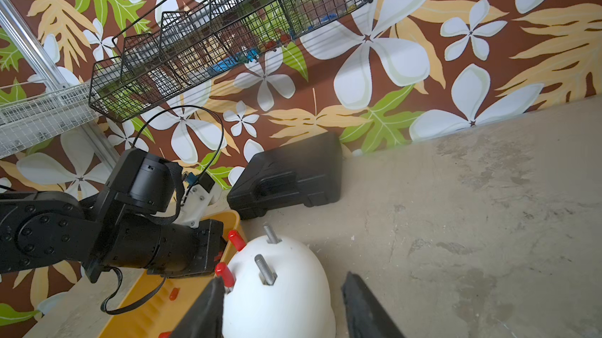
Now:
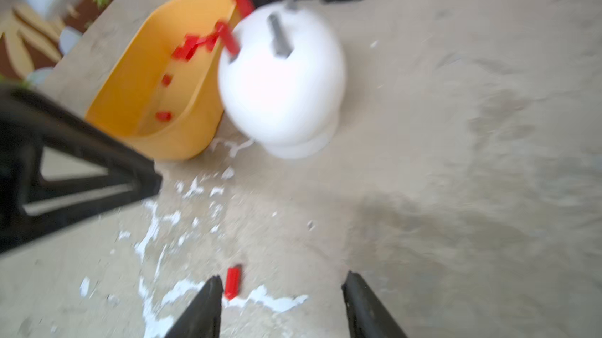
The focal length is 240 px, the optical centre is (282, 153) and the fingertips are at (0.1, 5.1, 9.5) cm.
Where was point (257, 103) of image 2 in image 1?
[251, 329]
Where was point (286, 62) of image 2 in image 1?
[272, 289]
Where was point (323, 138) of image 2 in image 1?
out of view
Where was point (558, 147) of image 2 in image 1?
[544, 326]
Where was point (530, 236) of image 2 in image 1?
out of view
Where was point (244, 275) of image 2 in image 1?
out of view
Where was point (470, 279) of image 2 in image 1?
out of view
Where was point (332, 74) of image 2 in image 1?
[314, 291]
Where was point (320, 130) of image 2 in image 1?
out of view
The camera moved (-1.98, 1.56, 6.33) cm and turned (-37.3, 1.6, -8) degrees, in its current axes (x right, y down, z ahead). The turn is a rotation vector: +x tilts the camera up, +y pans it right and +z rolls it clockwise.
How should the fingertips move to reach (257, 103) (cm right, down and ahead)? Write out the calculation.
Match in image 1: (251, 329)
Lens distortion: small, but non-square pixels can throw off triangulation
Depth by eye ~ 18.3 cm
Right of the camera ~ -1.9 cm
Down from the camera ~ -3.6 cm
From the fingertips = (right, down, depth) - fingertips = (-1.9, -3.6, 18.3) - (0.1, 5.1, 9.5) = (-2.0, -8.7, 8.8) cm
Between the fingers? no
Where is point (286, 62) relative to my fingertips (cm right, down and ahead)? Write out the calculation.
Match in image 1: (272, 289)
Lens distortion: small, but non-square pixels can throw off triangulation
Depth by eye ~ 17.2 cm
Right of the camera ~ 0.3 cm
Down from the camera ~ -6.1 cm
From the fingertips = (right, down, depth) - fingertips = (0.3, -6.1, 17.2) - (0.1, 5.1, 9.5) = (0.2, -11.2, 7.7) cm
Between the fingers? no
